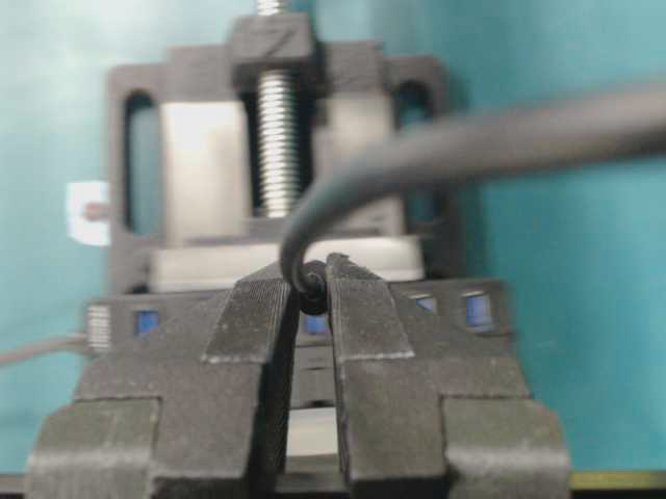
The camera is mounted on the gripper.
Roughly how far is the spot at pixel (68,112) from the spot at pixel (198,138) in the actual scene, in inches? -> 2.9
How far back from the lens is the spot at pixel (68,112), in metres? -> 0.319
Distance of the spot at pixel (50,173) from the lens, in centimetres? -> 31.4
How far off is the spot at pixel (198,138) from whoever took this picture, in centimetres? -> 29.0
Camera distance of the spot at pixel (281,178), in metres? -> 0.274
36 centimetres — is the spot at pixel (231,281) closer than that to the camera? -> yep
